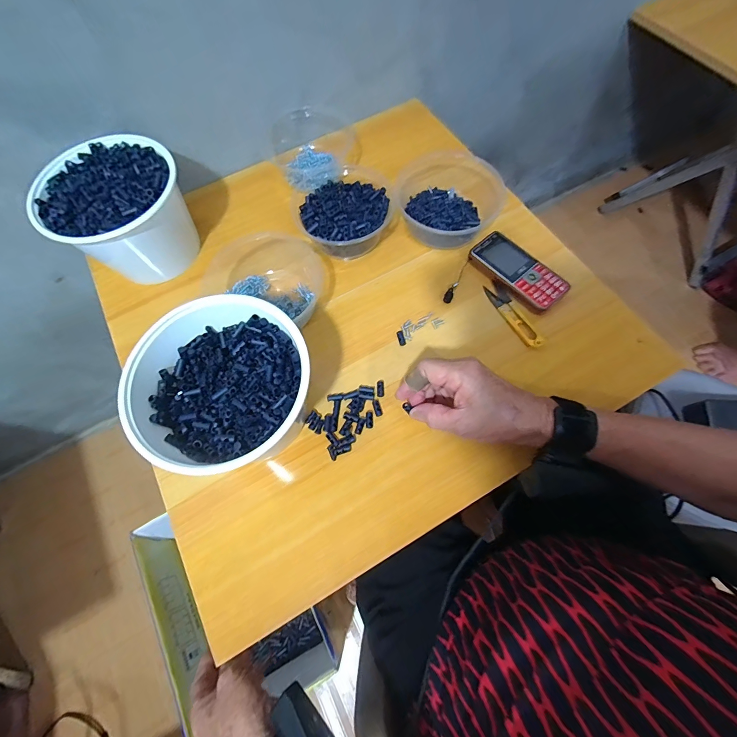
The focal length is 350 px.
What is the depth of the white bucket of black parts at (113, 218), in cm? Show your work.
Opposite edges: (26, 209), (189, 209)
Real size across the view: about 22.0 cm
Size in pixels = 189 - 26 = 163 px
Depth = focal length * real size / size in pixels = 350 * 22.0 / 163 = 47.2 cm
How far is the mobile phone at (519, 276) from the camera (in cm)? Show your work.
Opposite edges: (479, 241), (558, 302)
Real size across the view: about 13.2 cm
Size in pixels = sqrt((558 - 479)^2 + (302 - 241)^2) = 100 px
Depth = focal length * real size / size in pixels = 350 * 13.2 / 100 = 46.2 cm
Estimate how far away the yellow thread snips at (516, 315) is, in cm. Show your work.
Opposite edges: (492, 283), (540, 346)
Real size across the view: about 10.0 cm
Size in pixels = sqrt((540 - 492)^2 + (346 - 283)^2) = 79 px
Depth = focal length * real size / size in pixels = 350 * 10.0 / 79 = 44.3 cm
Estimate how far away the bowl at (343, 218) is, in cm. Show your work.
Opposite edges: (303, 230), (386, 182)
Real size across the view: about 13.4 cm
Size in pixels = sqrt((386 - 303)^2 + (230 - 182)^2) = 96 px
Depth = focal length * real size / size in pixels = 350 * 13.4 / 96 = 48.9 cm
